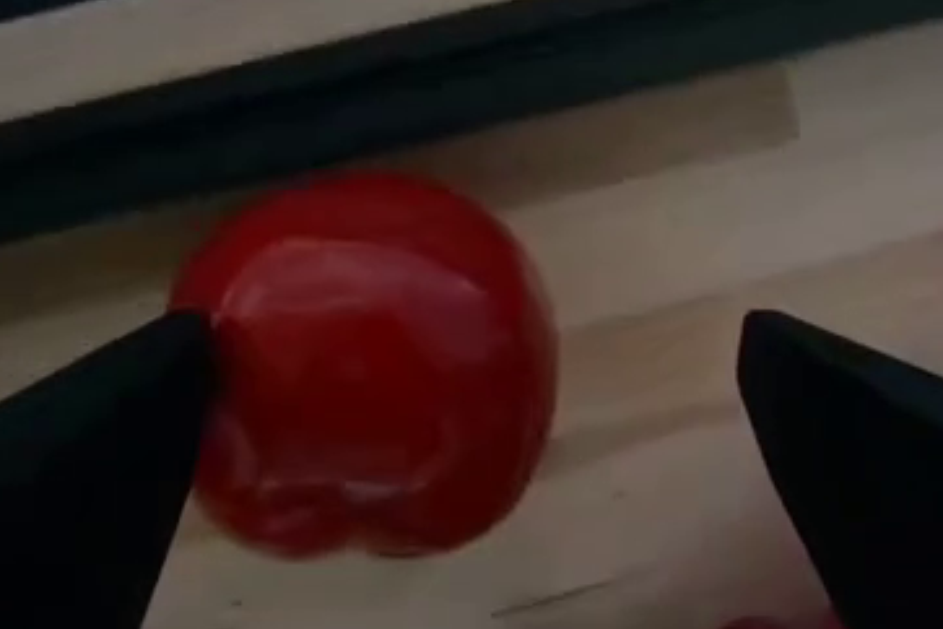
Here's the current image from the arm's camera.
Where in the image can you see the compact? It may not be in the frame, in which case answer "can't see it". can't see it
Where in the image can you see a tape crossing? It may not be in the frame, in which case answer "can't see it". can't see it
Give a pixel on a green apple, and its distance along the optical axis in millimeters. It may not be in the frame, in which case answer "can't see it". can't see it
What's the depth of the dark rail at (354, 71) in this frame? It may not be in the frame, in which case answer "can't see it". 146 mm
